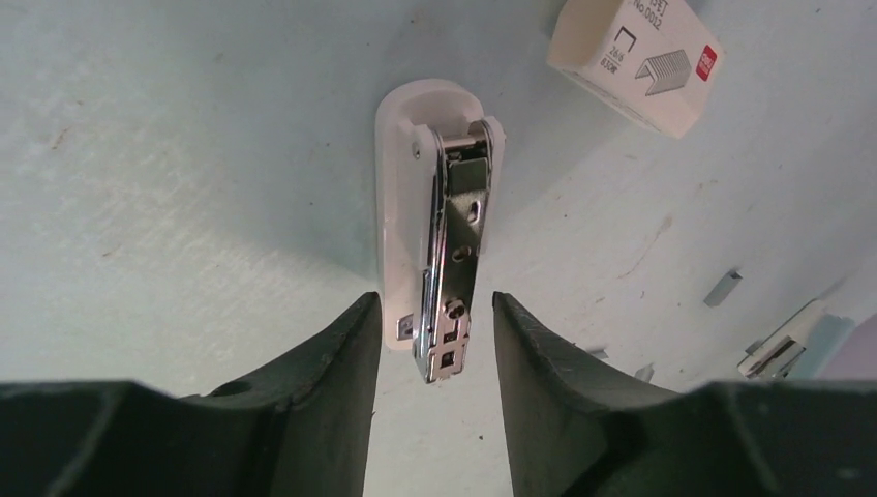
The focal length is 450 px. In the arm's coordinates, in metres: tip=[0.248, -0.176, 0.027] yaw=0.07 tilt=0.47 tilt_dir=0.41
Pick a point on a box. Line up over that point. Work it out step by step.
Box: at (637, 51)
Going straight down, the gripper lands at: (436, 303)
Error right in the picture ≈ 0.057 m
Error up in the picture ≈ 0.074 m
Picture right, in the arm's axes = (cos(yaw), sin(yaw)) = (cos(0.07), sin(0.07)) = (0.998, 0.070)
Picture up, in the arm's axes = (-sin(yaw), cos(yaw)) = (-0.070, 0.998)
Move = error right * picture right + error up * picture up = 0.057 * (0.998, 0.070) + 0.074 * (-0.070, 0.998) = (0.052, 0.078) m
Goal = tip + move = (0.248, -0.176) + (0.052, 0.078) = (0.300, -0.098) m
Distance to move = sqrt(0.052^2 + 0.078^2) = 0.094 m
Lined up to begin with (within 0.02 m)? 0.094 >= 0.02, so no
